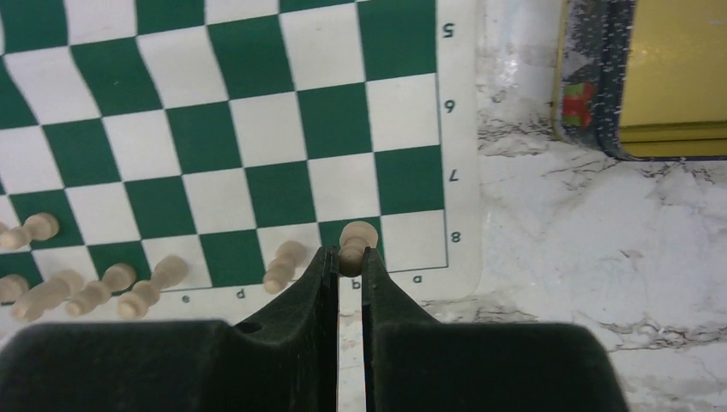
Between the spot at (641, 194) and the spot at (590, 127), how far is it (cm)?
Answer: approx. 7.9 centimeters
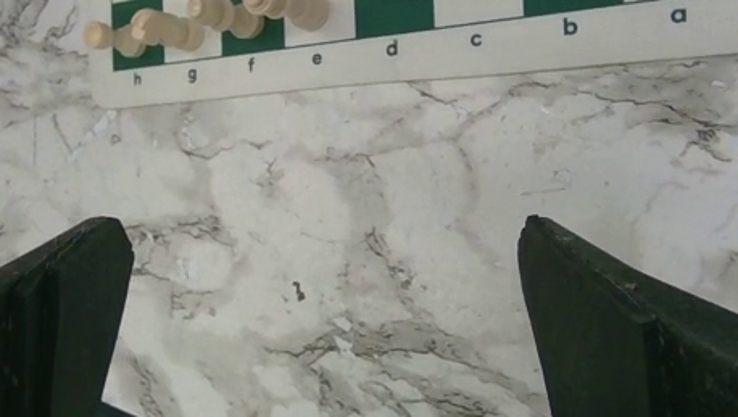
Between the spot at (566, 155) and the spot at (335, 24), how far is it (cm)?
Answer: approx. 11.5 centimeters
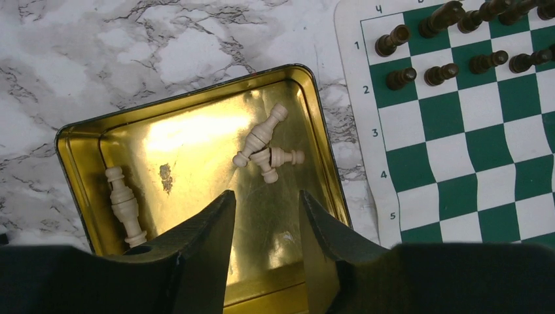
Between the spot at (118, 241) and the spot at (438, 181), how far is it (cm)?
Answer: approx. 26.7 centimeters
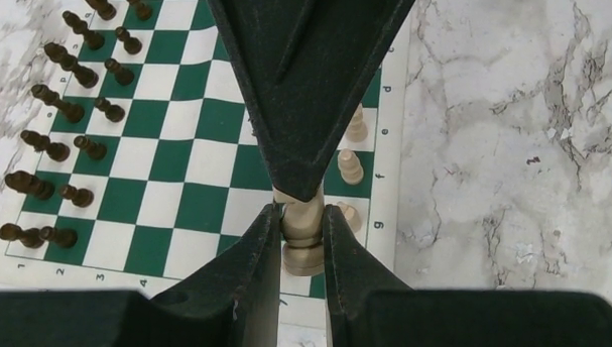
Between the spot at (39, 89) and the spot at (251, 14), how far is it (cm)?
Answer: approx. 32.2 centimeters
